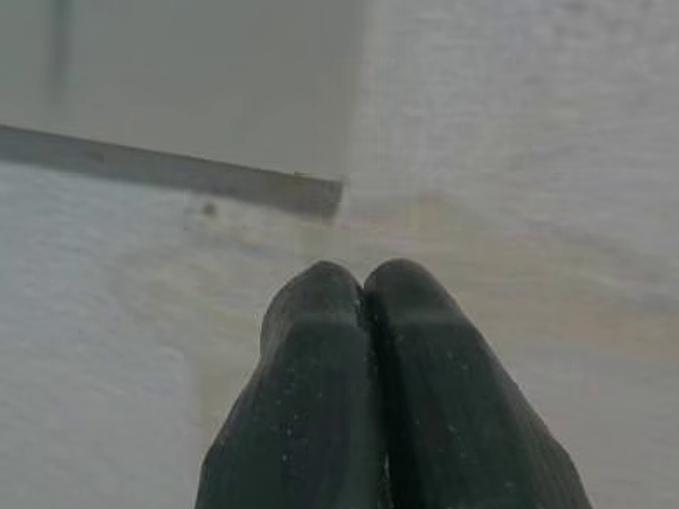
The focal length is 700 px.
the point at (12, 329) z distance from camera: 0.222 metres.
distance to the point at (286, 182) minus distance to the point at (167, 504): -0.056 metres.
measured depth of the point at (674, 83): 0.157 metres.
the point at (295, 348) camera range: 0.073 metres.
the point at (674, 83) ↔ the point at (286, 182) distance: 0.093 metres.
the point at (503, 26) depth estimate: 0.159 metres.
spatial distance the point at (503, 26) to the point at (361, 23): 0.032 metres.
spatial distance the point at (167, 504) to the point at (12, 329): 0.080 metres.
